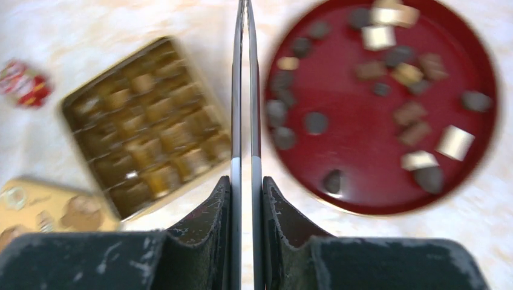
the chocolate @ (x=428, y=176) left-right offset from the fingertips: right: 0.220 meters
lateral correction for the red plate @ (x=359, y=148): right
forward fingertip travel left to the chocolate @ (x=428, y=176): 0.100 meters
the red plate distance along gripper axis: 0.145 meters
